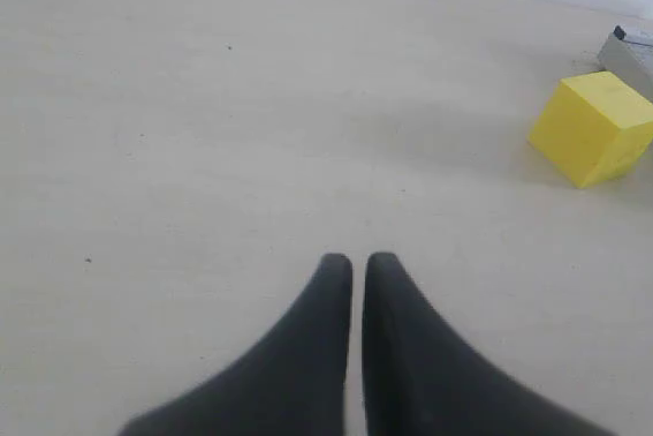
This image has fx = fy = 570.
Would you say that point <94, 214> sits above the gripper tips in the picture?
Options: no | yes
yes
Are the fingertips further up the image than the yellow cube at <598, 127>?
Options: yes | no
no
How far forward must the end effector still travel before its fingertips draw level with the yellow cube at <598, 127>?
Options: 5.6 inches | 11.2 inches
11.2 inches
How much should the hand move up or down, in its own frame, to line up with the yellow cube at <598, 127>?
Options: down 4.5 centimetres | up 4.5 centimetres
down 4.5 centimetres
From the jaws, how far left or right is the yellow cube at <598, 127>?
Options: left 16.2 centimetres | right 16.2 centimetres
right 16.2 centimetres
